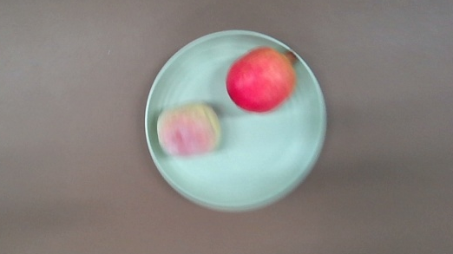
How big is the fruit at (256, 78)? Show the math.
True size ≈ 8.1 cm
Opposite edges: (228, 72), (294, 87)
Size in the image = √((294 − 228)² + (87 − 72)²) = 68 px
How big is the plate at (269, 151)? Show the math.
True size ≈ 23.6 cm
Opposite edges: (235, 30), (235, 210)
Size in the image = 210 − 30 = 180 px
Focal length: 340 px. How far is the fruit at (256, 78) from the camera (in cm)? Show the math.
Distance from the camera = focal length × true size / size in the image = 340 × 8.1 / 68 = 40.5 cm
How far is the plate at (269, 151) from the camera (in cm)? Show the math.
Distance from the camera = focal length × true size / size in the image = 340 × 23.6 / 180 = 44.6 cm
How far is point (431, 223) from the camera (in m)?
0.461
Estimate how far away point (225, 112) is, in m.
0.445
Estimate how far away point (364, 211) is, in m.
0.464
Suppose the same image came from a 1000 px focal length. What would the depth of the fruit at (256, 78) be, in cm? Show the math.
Distance from the camera = focal length × true size / size in the image = 1000 × 8.1 / 68 = 119.1 cm
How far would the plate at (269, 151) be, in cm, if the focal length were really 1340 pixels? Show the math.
Distance from the camera = focal length × true size / size in the image = 1340 × 23.6 / 180 = 175.7 cm
